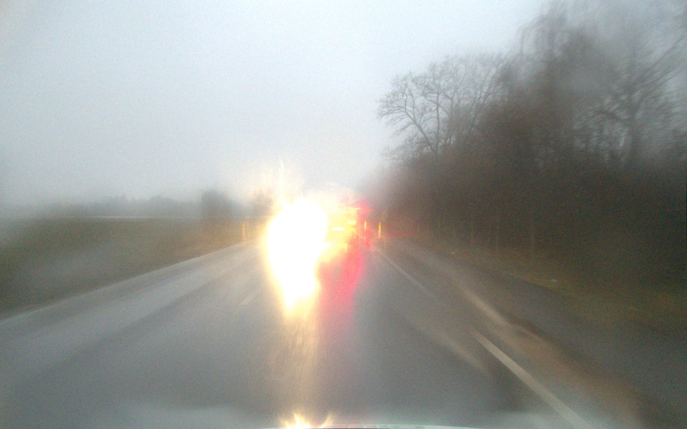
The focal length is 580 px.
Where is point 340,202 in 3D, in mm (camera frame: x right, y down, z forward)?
(-361, -334, 23958)

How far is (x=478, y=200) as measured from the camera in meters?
30.9

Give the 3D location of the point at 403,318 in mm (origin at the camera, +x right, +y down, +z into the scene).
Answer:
(789, 1496, 8439)

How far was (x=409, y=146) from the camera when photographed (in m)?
40.3

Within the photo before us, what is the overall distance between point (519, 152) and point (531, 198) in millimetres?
3539

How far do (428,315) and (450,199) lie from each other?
33238 millimetres

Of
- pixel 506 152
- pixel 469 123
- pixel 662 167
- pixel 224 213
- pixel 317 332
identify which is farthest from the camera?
pixel 224 213

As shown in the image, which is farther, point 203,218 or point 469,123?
point 203,218

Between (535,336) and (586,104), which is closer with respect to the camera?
(535,336)

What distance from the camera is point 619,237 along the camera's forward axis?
51.7ft

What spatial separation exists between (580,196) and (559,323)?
340 inches

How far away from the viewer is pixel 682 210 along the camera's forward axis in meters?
13.8

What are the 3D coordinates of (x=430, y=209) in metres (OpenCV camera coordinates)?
(6.43, -0.12, 45.87)

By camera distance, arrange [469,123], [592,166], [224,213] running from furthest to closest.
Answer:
[224,213] → [469,123] → [592,166]

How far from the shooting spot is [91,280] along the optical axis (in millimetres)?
14424

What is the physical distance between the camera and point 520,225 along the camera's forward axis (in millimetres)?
25898

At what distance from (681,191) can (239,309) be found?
1121 cm

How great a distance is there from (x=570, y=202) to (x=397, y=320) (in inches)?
451

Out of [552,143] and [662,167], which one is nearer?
[662,167]

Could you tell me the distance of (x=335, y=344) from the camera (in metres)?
6.76

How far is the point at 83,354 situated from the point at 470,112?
2654 centimetres

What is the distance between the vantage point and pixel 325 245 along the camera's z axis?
23.8 meters

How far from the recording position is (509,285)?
1463 cm
